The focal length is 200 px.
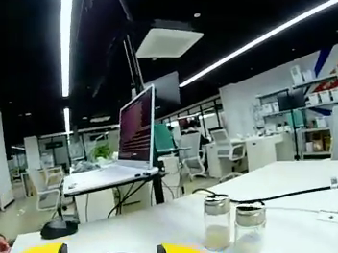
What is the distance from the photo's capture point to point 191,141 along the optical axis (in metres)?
2.992

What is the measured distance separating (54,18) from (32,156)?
3.805m

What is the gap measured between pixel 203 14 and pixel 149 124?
10.159ft

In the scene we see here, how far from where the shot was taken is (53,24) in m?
2.278

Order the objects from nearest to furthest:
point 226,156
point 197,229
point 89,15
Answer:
point 197,229 < point 89,15 < point 226,156

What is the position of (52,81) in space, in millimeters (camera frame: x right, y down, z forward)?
(-2476, -1090, 3840)

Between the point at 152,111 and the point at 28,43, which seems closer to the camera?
the point at 152,111

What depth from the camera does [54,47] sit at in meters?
2.798

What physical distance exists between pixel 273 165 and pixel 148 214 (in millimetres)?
746

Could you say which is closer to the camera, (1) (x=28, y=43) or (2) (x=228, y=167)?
(1) (x=28, y=43)

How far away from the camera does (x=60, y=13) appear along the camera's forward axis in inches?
69.99

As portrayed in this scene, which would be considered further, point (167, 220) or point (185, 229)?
point (167, 220)

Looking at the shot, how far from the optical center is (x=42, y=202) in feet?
6.949

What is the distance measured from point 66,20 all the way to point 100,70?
1.831 metres

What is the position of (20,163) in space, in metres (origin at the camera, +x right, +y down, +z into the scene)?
(-3.880, 0.908, 4.237)

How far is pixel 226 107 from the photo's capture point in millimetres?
5423

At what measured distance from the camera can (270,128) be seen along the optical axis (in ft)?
15.687

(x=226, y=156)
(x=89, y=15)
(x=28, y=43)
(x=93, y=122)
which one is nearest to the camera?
(x=89, y=15)

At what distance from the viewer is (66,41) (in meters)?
2.372

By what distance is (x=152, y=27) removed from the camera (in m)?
2.768

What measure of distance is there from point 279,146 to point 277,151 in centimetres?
13.7

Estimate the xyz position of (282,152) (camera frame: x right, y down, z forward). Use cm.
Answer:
(218.3, 39.3, 336.4)

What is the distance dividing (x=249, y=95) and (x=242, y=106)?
365mm
